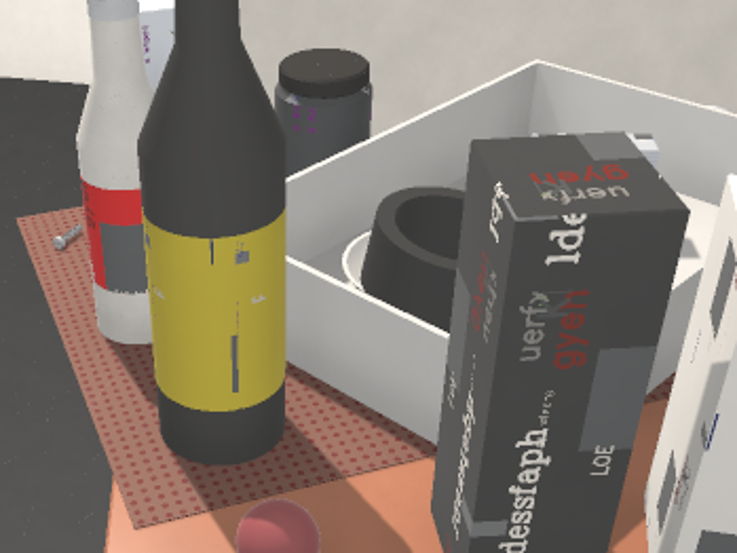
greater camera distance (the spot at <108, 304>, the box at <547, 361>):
the spot at <108, 304>
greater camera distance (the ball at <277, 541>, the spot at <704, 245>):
the spot at <704, 245>
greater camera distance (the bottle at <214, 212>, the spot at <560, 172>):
the bottle at <214, 212>
